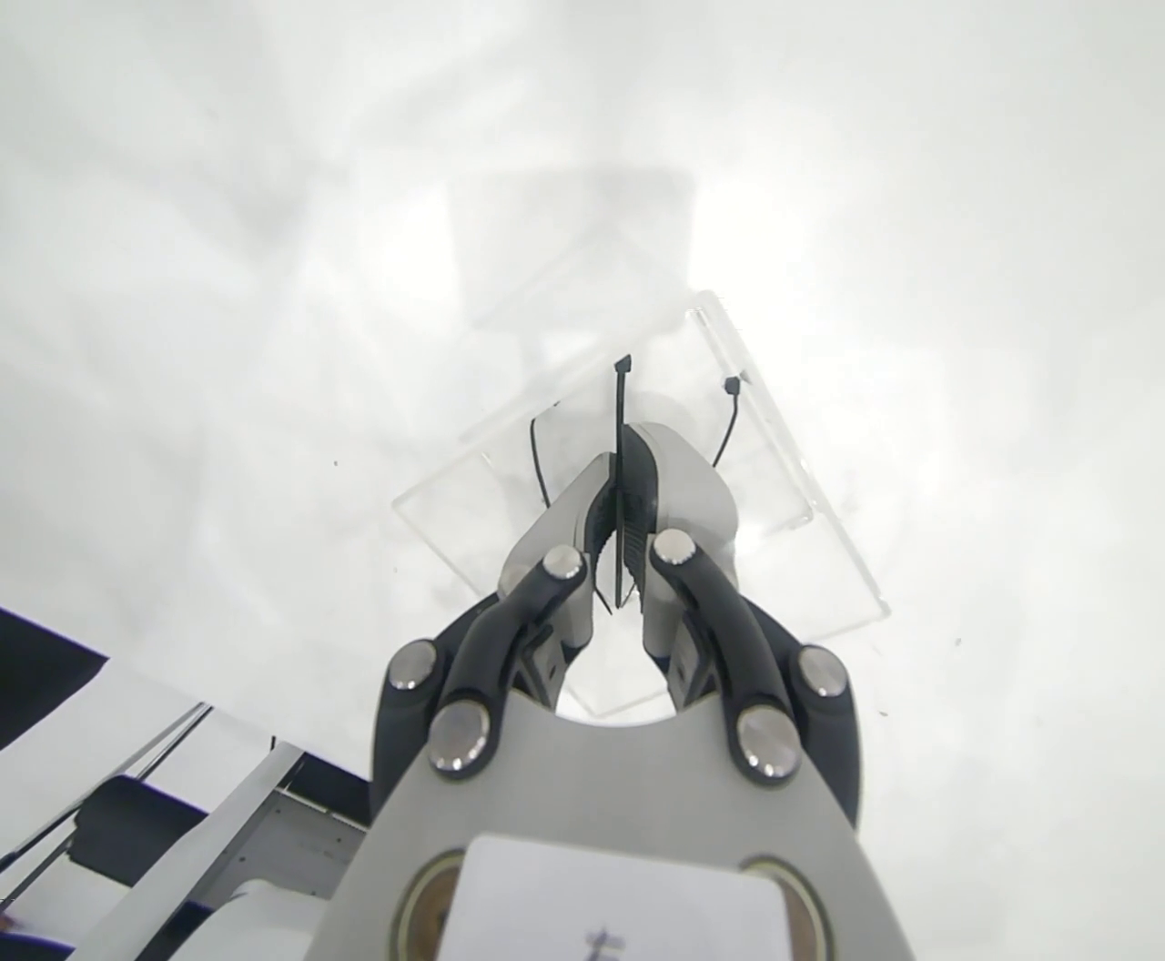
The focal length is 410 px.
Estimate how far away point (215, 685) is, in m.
0.21
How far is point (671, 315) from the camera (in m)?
0.12
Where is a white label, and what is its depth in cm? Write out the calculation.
Position in the image: (528, 899)
Edges: (454, 898), (782, 898)
Span in pixels = 782 − 454 = 328 px
Physical span ≈ 3.6 cm
Depth = focal length × physical span ÷ span in pixels = 410 × 3.6 ÷ 328 = 4.5 cm
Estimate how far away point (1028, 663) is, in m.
0.16
